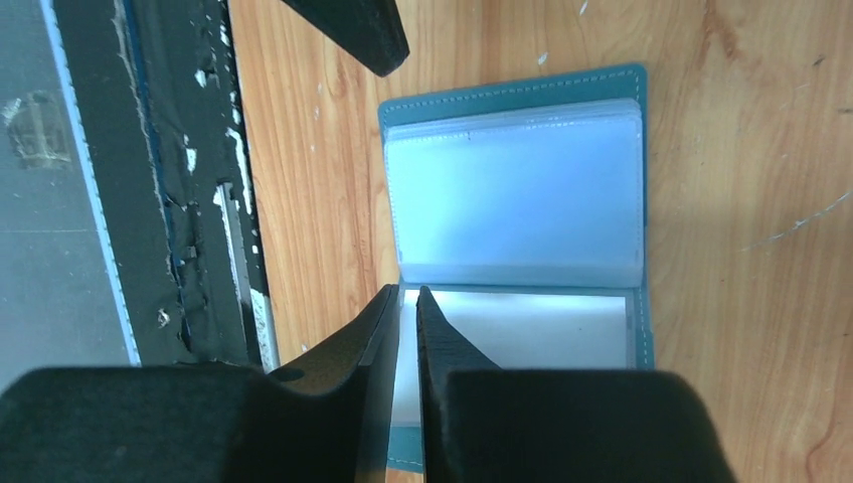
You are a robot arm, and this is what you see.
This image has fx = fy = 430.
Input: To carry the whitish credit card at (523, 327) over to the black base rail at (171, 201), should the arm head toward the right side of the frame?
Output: no
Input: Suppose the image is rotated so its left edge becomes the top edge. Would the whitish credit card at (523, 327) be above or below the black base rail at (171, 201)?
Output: below
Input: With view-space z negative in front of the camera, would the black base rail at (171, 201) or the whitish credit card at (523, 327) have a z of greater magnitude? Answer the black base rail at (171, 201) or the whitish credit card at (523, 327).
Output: the black base rail
